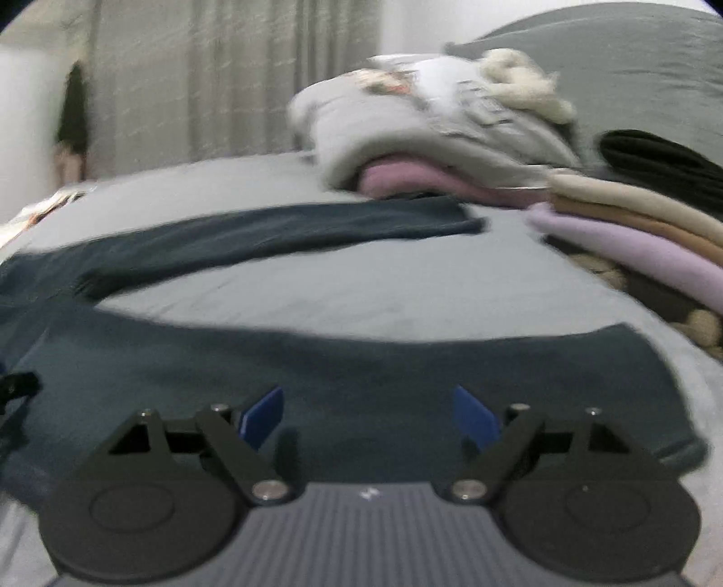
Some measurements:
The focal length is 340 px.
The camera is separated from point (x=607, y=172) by 33 cm.
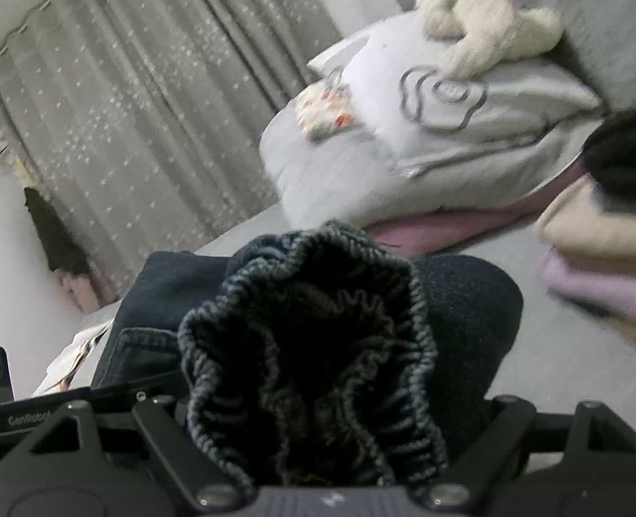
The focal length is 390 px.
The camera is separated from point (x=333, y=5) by 220 cm.
